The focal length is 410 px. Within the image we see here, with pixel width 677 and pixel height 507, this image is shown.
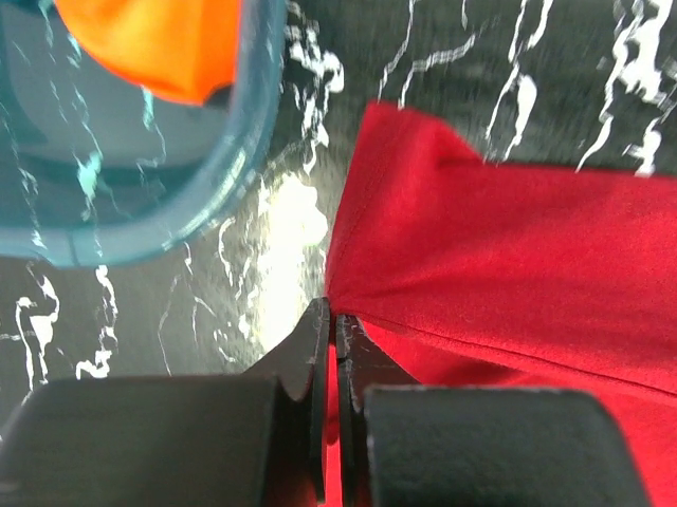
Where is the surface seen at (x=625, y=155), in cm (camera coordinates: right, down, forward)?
(15.0, -5.3, 21.4)

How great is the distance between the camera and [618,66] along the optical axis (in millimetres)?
203

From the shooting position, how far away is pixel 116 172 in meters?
0.232

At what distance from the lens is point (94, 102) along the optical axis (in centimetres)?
22.2

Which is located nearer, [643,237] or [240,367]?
[643,237]

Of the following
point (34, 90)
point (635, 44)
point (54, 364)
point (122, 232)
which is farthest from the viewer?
point (54, 364)

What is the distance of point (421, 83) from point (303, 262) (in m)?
0.116

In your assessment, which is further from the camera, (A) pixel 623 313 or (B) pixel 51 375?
(B) pixel 51 375

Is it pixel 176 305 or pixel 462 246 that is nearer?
pixel 462 246

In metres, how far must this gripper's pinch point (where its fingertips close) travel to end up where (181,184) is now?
0.073

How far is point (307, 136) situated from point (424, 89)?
0.066 metres

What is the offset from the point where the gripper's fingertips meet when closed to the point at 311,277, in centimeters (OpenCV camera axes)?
(-1.5, -0.8, 9.4)

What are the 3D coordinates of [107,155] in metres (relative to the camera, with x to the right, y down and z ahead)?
(-0.131, -0.057, 0.230)

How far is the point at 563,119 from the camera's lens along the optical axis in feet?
0.693

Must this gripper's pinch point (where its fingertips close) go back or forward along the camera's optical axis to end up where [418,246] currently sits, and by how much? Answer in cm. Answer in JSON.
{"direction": "forward", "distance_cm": 5.6}

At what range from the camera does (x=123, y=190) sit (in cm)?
23.5

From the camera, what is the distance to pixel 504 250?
207 mm

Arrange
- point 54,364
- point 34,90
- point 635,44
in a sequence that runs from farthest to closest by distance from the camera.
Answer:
point 54,364
point 34,90
point 635,44

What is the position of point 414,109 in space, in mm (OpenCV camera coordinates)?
(39, -77, 214)

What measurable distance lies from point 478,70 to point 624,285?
0.133 m

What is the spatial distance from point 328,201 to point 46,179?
0.540ft

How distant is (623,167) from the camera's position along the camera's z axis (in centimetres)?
21.6

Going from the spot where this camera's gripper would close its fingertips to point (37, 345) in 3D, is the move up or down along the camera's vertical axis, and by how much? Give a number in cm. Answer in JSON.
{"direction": "down", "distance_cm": 3.9}

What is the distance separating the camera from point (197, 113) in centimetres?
22.0

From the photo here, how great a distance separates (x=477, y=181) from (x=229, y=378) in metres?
0.205

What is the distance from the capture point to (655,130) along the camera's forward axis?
0.210 meters
